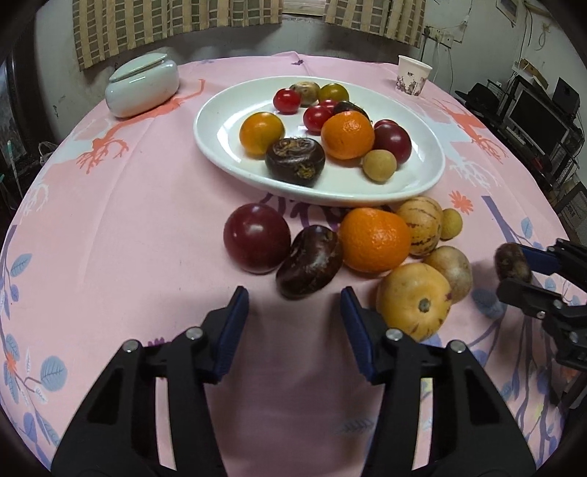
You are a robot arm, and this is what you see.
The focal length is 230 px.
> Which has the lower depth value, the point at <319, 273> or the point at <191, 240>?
the point at <319, 273>
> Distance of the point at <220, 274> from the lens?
13.4 cm
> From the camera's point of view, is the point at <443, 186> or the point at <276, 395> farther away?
the point at <443, 186>
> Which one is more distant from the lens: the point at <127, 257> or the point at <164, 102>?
the point at <164, 102>
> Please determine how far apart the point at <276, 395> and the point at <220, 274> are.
7.9 cm
